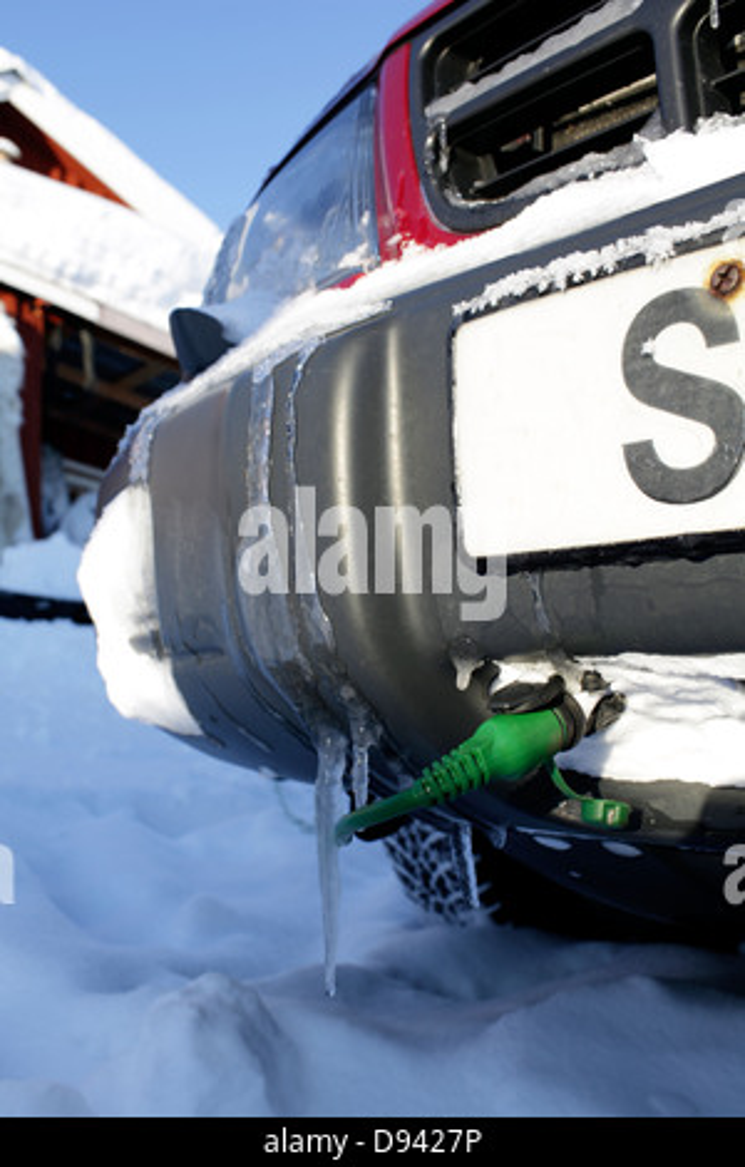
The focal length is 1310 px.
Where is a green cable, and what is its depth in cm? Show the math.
Pixel: (487, 765)
Edges: (338, 823), (574, 743)
Size in pixels = √((574 − 338)² + (823 − 743)²) = 249 px
True size ≈ 11.7 cm
Distance = focal length × true size / size in pixels = 1310 × 11.7 / 249 = 61.6 cm
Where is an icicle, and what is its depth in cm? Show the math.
Pixel: (329, 840)
Edges: (329, 994), (331, 731)
Size in pixels = √((331 − 329)² + (994 − 731)²) = 263 px
True size ≈ 14.5 cm
Distance = focal length × true size / size in pixels = 1310 × 14.5 / 263 = 72.2 cm
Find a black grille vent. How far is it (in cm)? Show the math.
Pixel: (545, 122)
Edges: (435, 170), (654, 75)
Size in pixels = √((654 − 435)² + (170 − 75)²) = 239 px
True size ≈ 12.9 cm
Distance = focal length × true size / size in pixels = 1310 × 12.9 / 239 = 70.7 cm
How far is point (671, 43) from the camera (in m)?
0.63
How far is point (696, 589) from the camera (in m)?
0.57
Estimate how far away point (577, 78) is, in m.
0.68
